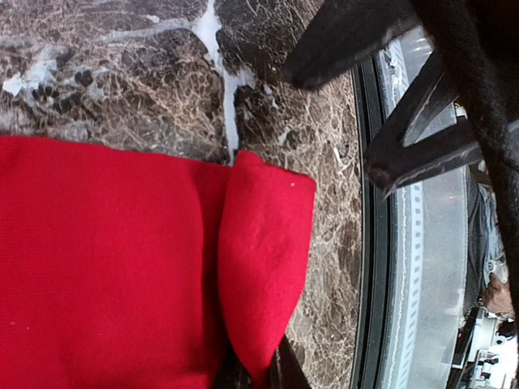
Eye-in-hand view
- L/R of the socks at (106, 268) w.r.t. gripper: Left
